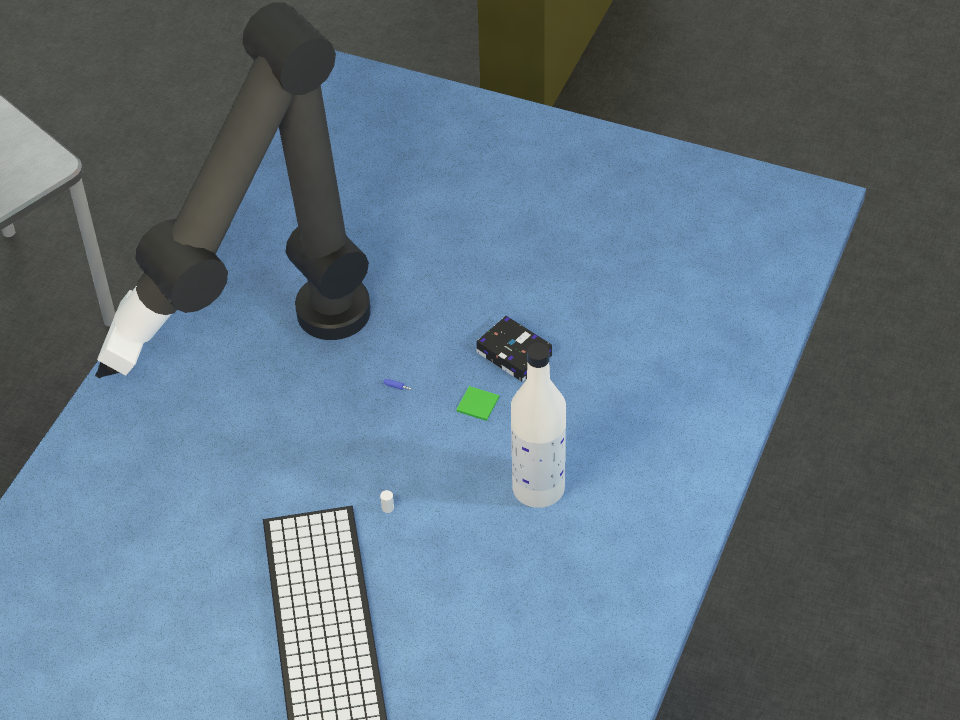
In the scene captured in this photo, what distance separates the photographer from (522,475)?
2757 millimetres

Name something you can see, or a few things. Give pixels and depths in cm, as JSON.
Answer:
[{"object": "tile", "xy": [477, 403], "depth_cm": 292.4}, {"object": "keyboard", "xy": [323, 617], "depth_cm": 267.3}]

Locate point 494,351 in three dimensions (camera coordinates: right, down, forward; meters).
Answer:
(0.022, -0.013, 2.959)

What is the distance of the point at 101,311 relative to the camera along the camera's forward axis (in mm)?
4185

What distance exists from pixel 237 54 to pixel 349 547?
231.4cm

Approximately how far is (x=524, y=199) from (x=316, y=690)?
0.978m

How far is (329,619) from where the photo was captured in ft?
8.750

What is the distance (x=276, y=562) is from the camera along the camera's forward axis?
8.958ft

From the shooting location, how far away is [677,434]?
288.3 centimetres

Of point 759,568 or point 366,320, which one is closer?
point 366,320

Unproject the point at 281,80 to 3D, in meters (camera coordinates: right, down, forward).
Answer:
(-0.264, -0.371, 2.588)

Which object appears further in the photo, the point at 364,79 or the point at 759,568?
the point at 759,568

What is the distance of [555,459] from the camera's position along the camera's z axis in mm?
2728

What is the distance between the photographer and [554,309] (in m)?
3.049

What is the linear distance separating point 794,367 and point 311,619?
2.772 feet

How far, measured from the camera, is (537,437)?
8.786ft

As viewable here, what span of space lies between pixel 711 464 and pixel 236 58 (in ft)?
7.615

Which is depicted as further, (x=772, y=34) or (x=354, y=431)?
(x=772, y=34)
